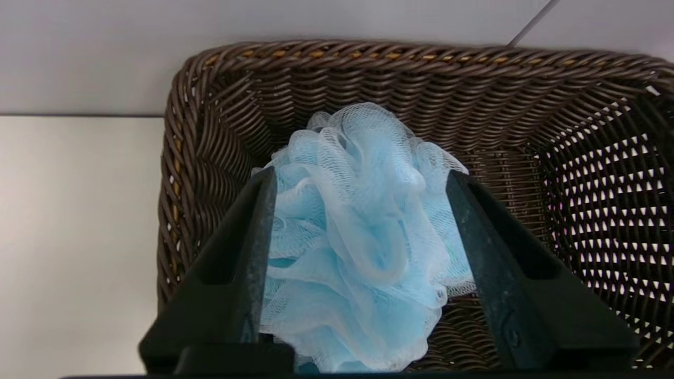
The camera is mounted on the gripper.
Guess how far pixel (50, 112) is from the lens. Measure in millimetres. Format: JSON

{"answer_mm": 269}

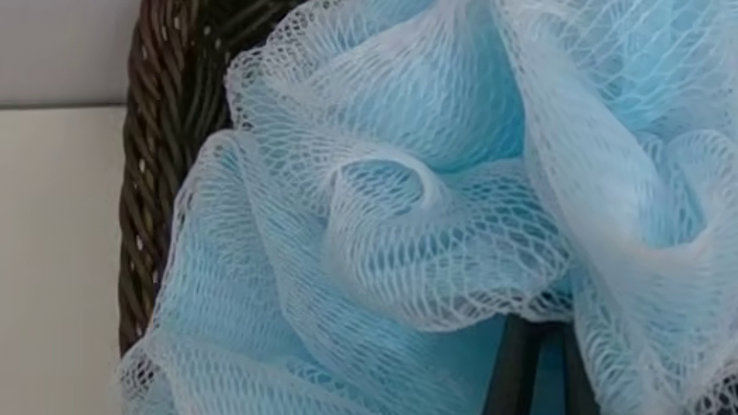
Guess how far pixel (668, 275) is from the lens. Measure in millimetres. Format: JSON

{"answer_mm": 114}

